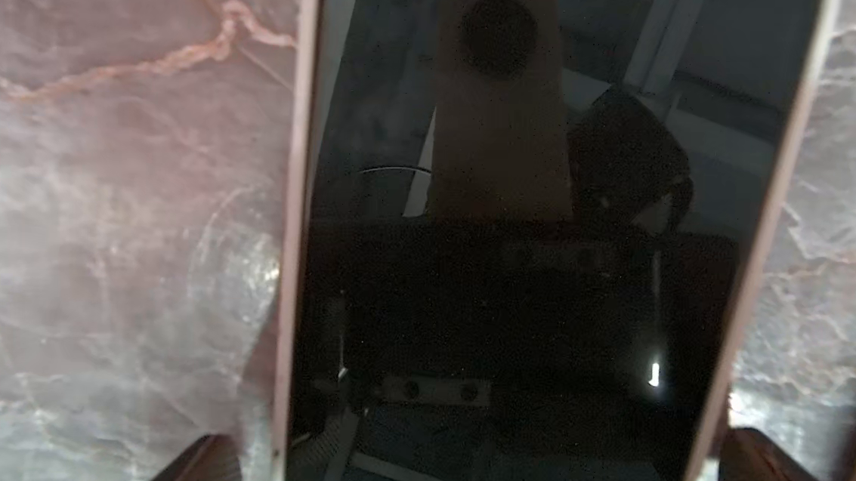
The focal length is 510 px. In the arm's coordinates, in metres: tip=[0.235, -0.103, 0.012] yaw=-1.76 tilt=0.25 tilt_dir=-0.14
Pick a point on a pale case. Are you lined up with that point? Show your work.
Pale case: pixel (512, 187)
Spot straight below the gripper: (479, 454)
Offset right in the image ≈ 0.005 m
Offset up in the image ≈ 0.049 m
Image right, in the arm's axes = (cos(yaw), sin(yaw)) = (cos(-1.76), sin(-1.76)) = (-0.188, -0.982)
Image up, in the arm's axes = (-sin(yaw), cos(yaw)) = (0.982, -0.188)
Move = offset right · image right + offset up · image up = 0.005 · (-0.188, -0.982) + 0.049 · (0.982, -0.188) = (0.047, -0.014) m
Target = tip + move = (0.235, -0.103) + (0.047, -0.014) = (0.282, -0.117) m
Distance to move = √(0.047² + (-0.014)²) = 0.049 m
Lined up (within 0.02 m)? 0.049 ≥ 0.02, so no
